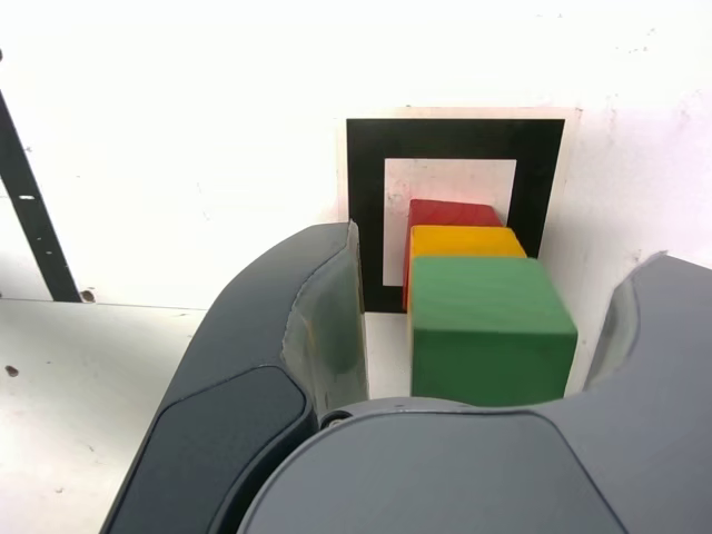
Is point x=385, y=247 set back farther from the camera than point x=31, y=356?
no

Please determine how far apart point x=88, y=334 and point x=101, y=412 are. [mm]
about 73 millimeters

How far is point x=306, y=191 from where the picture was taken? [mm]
about 219 millimeters

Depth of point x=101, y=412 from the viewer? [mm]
about 316 millimeters

